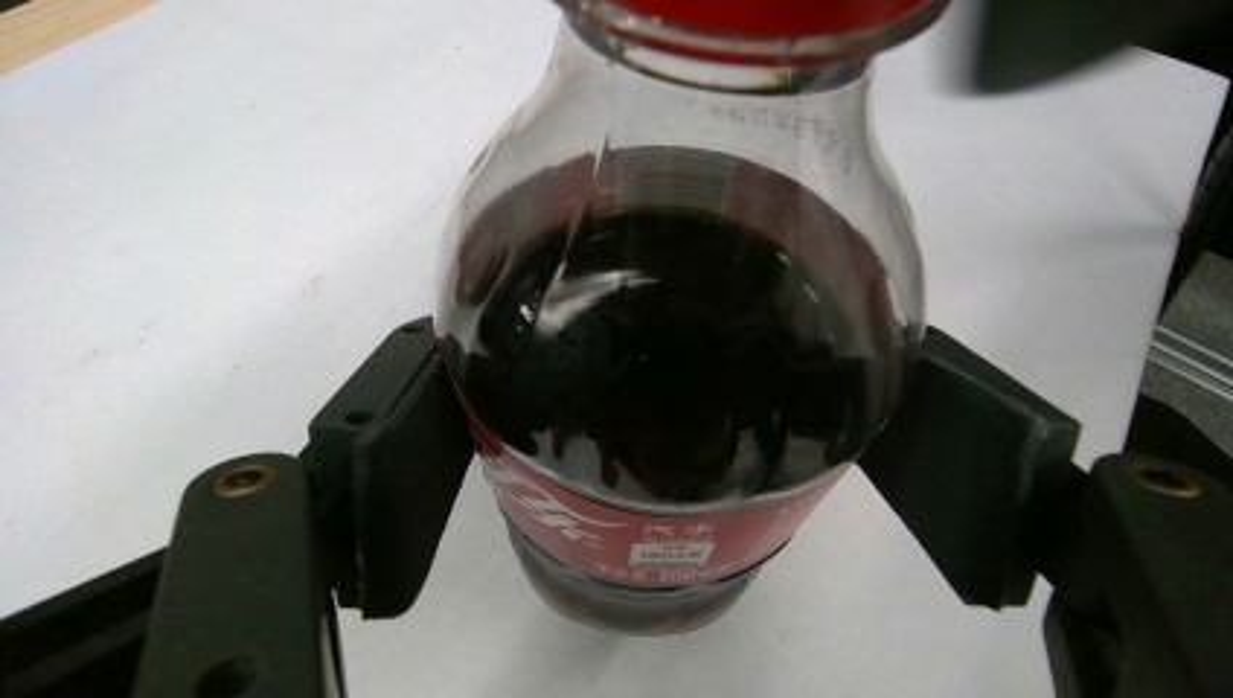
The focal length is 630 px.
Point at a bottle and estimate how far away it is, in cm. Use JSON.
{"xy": [681, 306], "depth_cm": 6.8}
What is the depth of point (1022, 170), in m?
0.296
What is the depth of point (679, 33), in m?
0.052
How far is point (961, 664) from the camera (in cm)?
18.2
